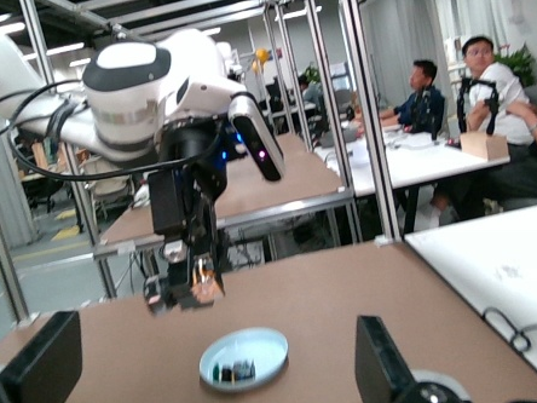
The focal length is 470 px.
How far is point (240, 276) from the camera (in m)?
1.393
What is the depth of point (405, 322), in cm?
96.6
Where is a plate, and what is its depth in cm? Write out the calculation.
Position in the image: (263, 346)
Endpoints: (199, 372), (286, 347)
Size in pixels = √((286 - 199)² + (372 - 347)²) = 91 px
True size ≈ 18.0 cm
Depth = focal length × true size / size in pixels = 470 × 18.0 / 91 = 93.0 cm
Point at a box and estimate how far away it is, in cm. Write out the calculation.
Position in the image: (488, 147)
Endpoints: (461, 145), (507, 145)
Size in pixels = 507 - 461 = 46 px
True size ≈ 22.2 cm
Depth = focal length × true size / size in pixels = 470 × 22.2 / 46 = 226.8 cm
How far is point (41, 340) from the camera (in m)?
0.128
